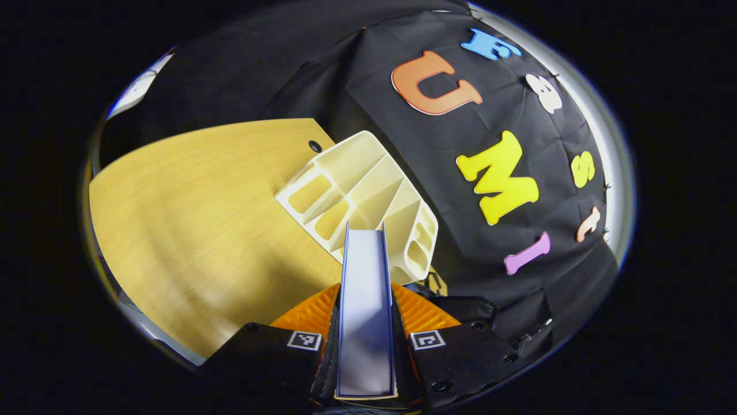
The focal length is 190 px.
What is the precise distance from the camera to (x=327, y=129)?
628 millimetres

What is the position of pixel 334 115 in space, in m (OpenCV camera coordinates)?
(-0.120, -0.400, 0.589)

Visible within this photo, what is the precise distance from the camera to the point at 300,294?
26.2cm

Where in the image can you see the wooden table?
(201, 219)

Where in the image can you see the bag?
[469, 305]

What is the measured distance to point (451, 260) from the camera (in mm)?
768

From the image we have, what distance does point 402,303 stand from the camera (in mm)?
105

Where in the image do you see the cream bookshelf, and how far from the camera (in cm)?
[357,196], 49.2 cm

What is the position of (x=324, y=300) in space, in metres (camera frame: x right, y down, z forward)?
(-0.029, 0.070, 0.108)

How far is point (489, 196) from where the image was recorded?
60.5 cm

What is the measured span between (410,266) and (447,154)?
481 mm

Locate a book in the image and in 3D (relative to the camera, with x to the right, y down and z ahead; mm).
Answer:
[363, 259], at (-3, 45, 141)

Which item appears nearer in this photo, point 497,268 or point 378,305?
point 378,305

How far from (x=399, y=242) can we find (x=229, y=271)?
30.8cm

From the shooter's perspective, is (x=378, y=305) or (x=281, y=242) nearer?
(x=378, y=305)

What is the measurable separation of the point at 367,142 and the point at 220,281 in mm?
440

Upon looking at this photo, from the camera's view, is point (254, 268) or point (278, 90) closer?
point (254, 268)

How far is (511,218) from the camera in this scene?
1.976ft

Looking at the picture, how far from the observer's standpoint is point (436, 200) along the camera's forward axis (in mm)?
665

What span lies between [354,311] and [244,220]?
0.253m

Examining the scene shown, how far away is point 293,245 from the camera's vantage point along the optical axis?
31.0cm
